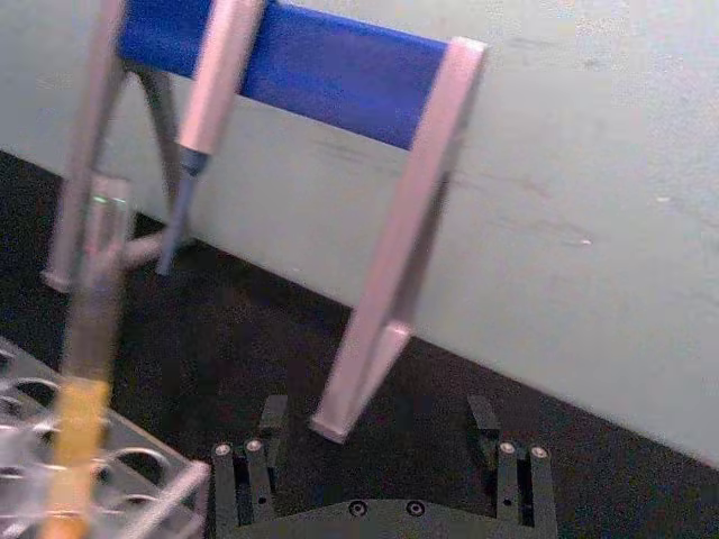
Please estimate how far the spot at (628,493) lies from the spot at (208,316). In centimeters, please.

38.1

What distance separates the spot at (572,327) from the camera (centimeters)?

40.3

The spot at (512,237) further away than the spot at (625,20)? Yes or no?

yes

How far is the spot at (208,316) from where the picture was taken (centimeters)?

41.4

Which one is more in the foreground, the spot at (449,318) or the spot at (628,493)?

spot at (628,493)

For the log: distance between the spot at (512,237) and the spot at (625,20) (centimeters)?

18.0

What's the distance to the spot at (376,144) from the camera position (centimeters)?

42.1

